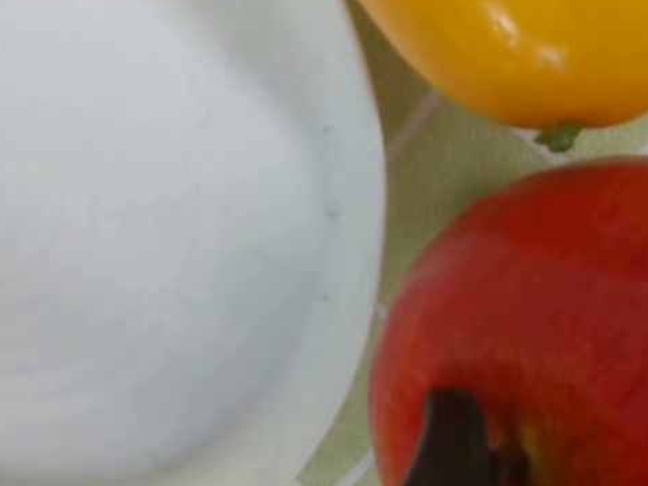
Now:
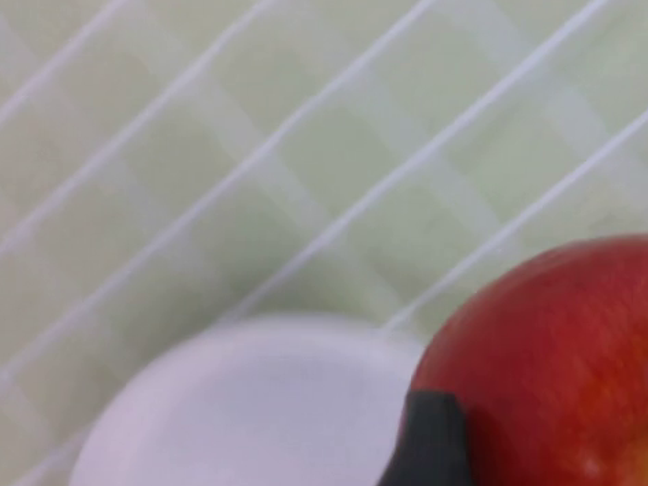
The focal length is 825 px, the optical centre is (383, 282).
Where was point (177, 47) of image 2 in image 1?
out of view
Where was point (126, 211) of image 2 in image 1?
out of view
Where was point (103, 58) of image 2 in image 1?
out of view
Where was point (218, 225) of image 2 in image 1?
out of view
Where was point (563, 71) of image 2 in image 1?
out of view
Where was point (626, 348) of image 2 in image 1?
moved
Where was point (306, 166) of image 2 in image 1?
out of view
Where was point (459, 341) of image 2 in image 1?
moved
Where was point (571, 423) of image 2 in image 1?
moved
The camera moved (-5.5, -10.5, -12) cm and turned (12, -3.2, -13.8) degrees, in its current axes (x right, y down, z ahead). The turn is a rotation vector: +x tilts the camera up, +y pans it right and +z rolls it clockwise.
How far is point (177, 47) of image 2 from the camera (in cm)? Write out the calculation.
Match in image 1: out of view, so can't triangulate
Estimated depth ≈ 31.0 cm
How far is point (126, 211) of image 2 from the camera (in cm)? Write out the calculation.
Match in image 1: out of view, so can't triangulate
Estimated depth ≈ 31.8 cm
